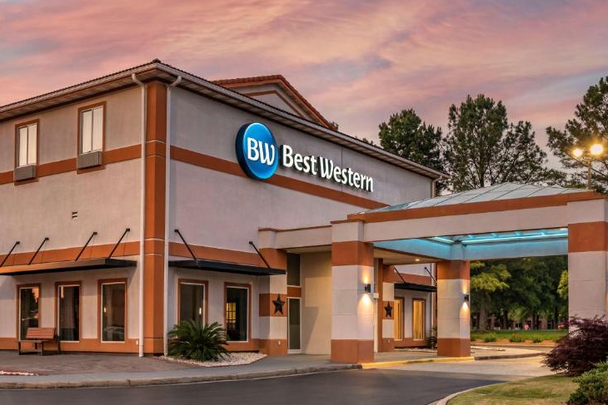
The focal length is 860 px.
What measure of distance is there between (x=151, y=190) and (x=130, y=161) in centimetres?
156

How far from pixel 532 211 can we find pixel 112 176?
14.0 metres

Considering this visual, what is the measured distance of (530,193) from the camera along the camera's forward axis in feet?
94.0

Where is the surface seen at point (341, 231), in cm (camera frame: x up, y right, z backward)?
(-100, 128, -2980)

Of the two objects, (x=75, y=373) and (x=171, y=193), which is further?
(x=171, y=193)

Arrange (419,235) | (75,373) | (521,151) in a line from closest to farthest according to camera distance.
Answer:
(75,373) < (419,235) < (521,151)

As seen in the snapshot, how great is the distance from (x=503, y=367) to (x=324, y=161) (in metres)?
12.6

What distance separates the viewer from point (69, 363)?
25474mm

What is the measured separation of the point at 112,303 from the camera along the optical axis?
29.4 m

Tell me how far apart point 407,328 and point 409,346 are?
90 centimetres

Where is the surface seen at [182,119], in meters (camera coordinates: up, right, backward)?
(2.89, -4.20, -29.71)

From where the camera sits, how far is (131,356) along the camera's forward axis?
2800 cm

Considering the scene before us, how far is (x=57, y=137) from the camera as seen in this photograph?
31.8m

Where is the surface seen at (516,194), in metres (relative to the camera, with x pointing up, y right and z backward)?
(0.28, 7.08, -28.78)

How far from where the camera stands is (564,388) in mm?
16950

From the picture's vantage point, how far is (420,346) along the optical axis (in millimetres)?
44317

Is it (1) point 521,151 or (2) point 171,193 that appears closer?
(2) point 171,193

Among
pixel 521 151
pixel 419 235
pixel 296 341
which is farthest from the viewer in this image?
pixel 521 151

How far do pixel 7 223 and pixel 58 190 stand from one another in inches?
133

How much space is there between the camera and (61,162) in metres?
31.5

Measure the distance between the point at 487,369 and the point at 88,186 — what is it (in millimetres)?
14925

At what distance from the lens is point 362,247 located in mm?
29534

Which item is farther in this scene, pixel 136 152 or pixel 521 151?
pixel 521 151
